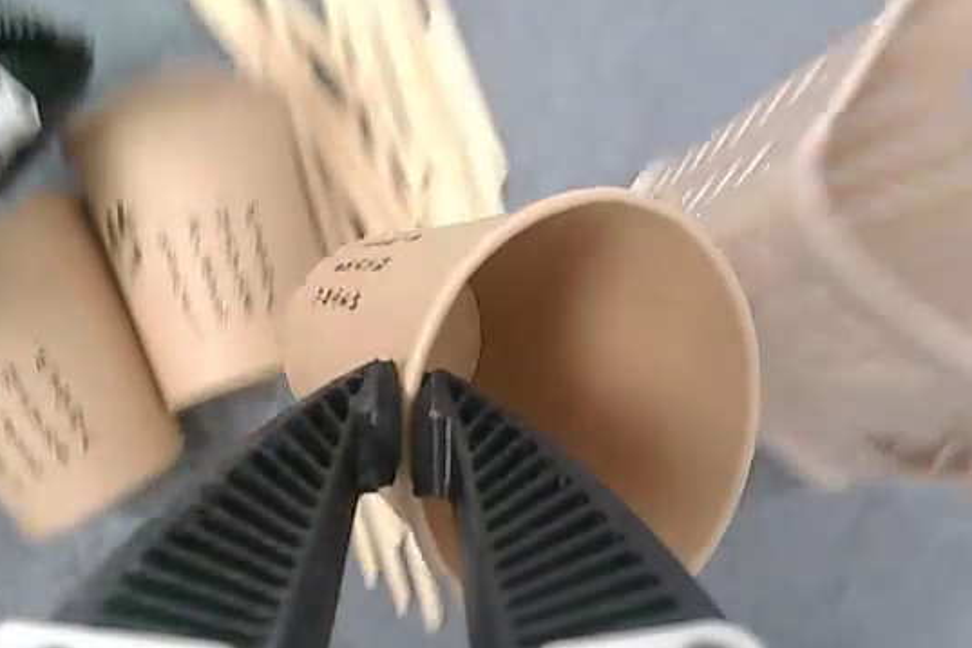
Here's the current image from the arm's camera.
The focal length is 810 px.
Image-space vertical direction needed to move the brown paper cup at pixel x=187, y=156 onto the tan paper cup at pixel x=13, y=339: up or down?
down

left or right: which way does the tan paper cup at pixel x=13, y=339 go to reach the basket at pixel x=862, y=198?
right

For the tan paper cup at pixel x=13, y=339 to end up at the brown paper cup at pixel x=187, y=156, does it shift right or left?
right

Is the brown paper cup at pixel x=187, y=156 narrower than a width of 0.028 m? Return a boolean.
false

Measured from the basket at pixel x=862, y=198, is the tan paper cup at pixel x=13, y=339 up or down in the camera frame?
down

